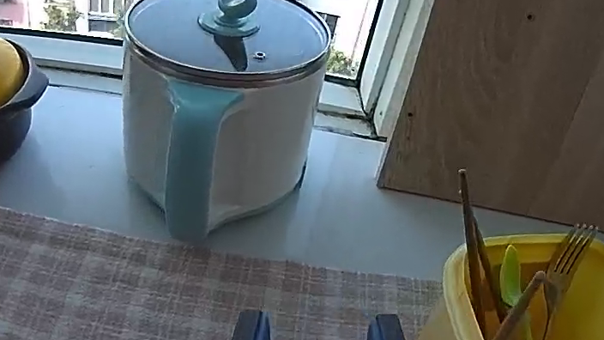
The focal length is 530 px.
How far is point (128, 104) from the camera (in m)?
0.409
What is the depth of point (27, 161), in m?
0.457
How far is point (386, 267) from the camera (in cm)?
45.9
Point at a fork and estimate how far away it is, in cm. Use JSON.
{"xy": [568, 258], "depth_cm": 32.2}
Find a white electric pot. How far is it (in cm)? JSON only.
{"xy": [225, 64], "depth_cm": 36.1}
